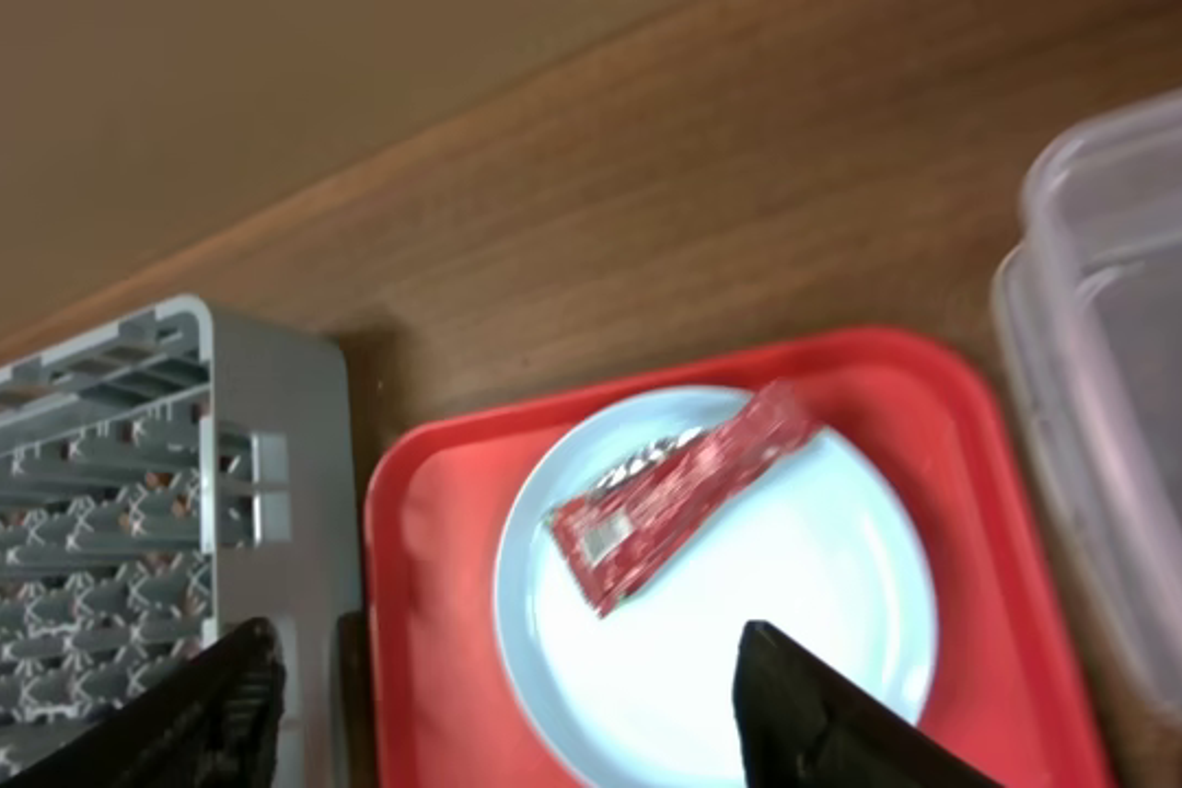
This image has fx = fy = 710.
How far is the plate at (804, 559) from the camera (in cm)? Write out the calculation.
Real size: about 18.5 cm
Opposite edges: (503, 657), (904, 512)
Size in pixels = sqrt((904 - 503)^2 + (657 - 512)^2) = 426 px
Distance = focal length * real size / size in pixels = 710 * 18.5 / 426 = 30.8 cm
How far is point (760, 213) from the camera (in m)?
0.347
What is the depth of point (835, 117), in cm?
34.0
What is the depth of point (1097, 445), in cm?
19.2
